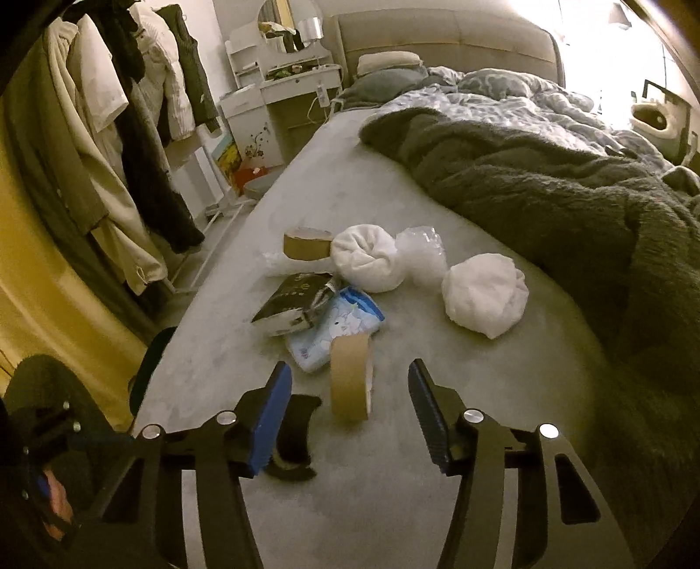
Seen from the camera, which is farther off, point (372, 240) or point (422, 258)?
point (372, 240)
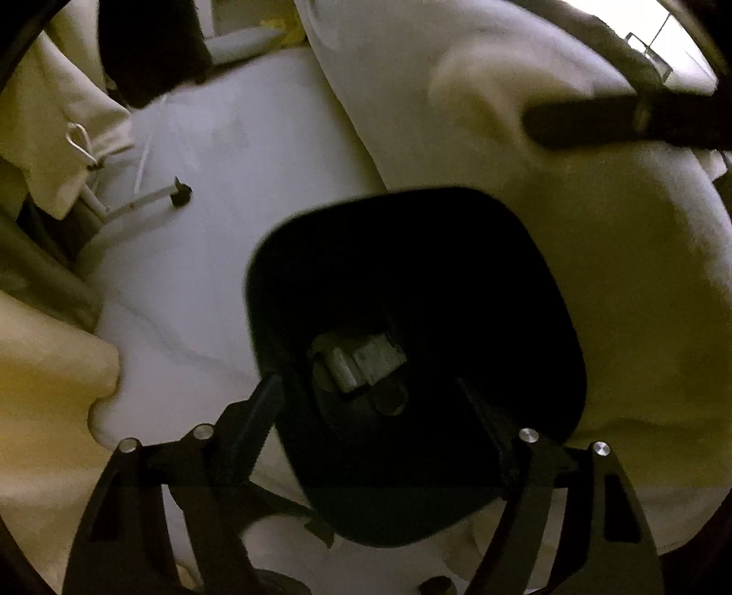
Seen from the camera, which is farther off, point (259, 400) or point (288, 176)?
point (288, 176)
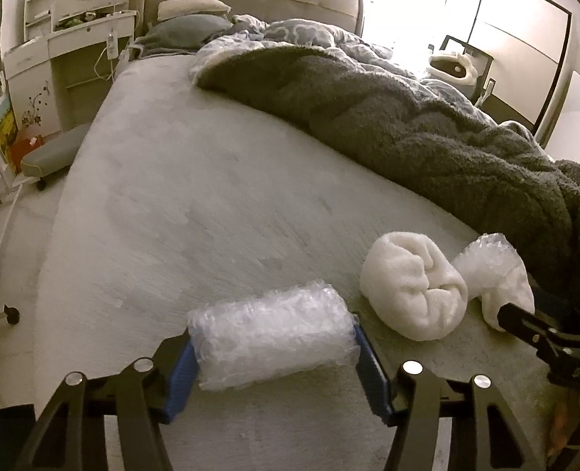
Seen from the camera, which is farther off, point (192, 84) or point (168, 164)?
point (192, 84)
